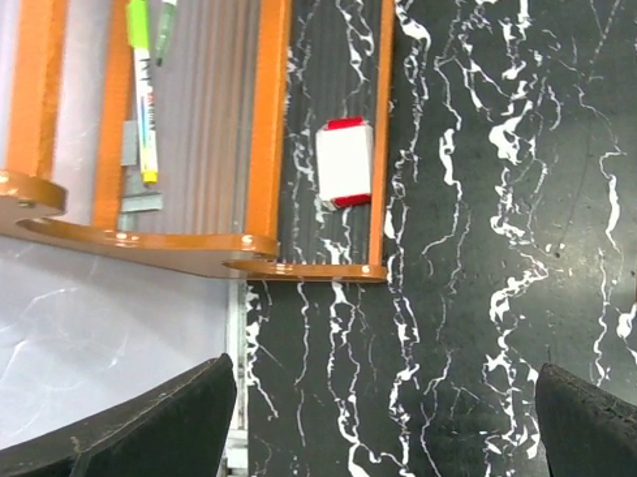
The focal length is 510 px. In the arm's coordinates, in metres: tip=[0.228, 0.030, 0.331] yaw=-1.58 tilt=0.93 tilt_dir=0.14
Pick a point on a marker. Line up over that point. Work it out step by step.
Marker: at (143, 86)
Spot straight below the gripper: (457, 340)
Error right in the image ~ -0.213 m
Error up in the image ~ 0.182 m
Image right, in the arm's axes = (cos(yaw), sin(yaw)) = (cos(-1.58), sin(-1.58)) = (-0.009, -1.000)
Image up, in the arm's axes = (-sin(yaw), cos(yaw)) = (1.000, -0.009)
Move = error right * image right + error up * image up = -0.213 * (-0.009, -1.000) + 0.182 * (1.000, -0.009) = (0.184, 0.211) m
Target = tip + move = (0.228, 0.030) + (0.184, 0.211) = (0.412, 0.241) m
Distance to move = sqrt(0.184**2 + 0.211**2) = 0.280 m
Already lined up (within 0.02 m)? 0.280 >= 0.02, so no
